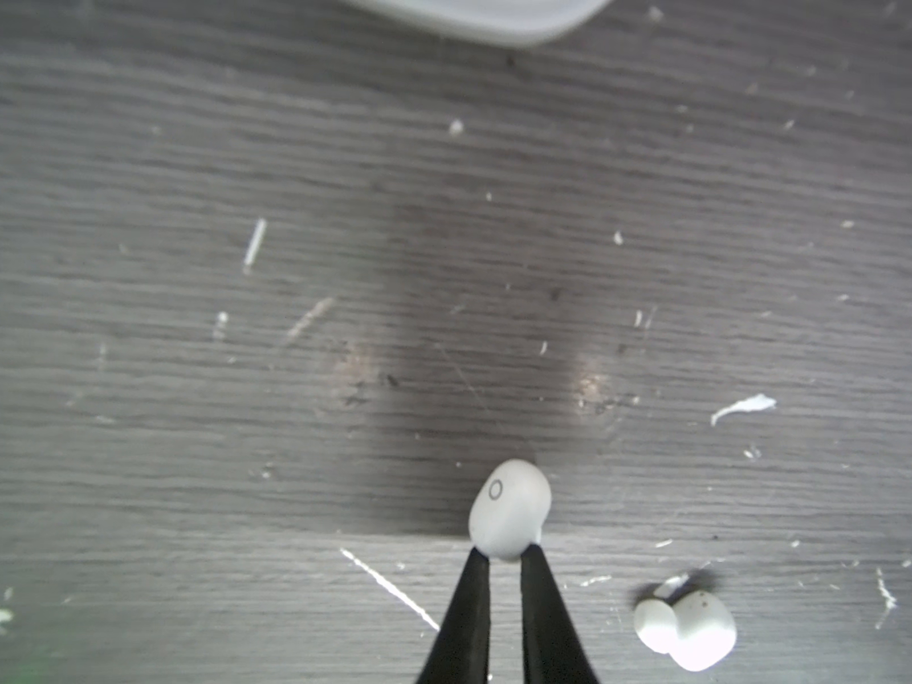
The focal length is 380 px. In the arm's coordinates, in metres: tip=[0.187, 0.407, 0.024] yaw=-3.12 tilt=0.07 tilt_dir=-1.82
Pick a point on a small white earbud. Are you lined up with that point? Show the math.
Small white earbud: pixel (511, 507)
Going straight down, the gripper lands at: (503, 565)
Offset right in the image ≈ 0.002 m
Offset up in the image ≈ 0.014 m
Image right, in the arm's axes = (cos(yaw), sin(yaw)) = (cos(-3.12), sin(-3.12)) = (-1.000, -0.022)
Image up, in the arm's axes = (-sin(yaw), cos(yaw)) = (0.022, -1.000)
Move = offset right · image right + offset up · image up = 0.002 · (-1.000, -0.022) + 0.014 · (0.022, -1.000) = (-0.002, -0.014) m
Goal = tip + move = (0.187, 0.407) + (-0.002, -0.014) = (0.185, 0.393) m
Distance to move = √((-0.002)² + (-0.014)²) = 0.014 m
Lined up (within 0.02 m)? 0.014 < 0.02, so yes
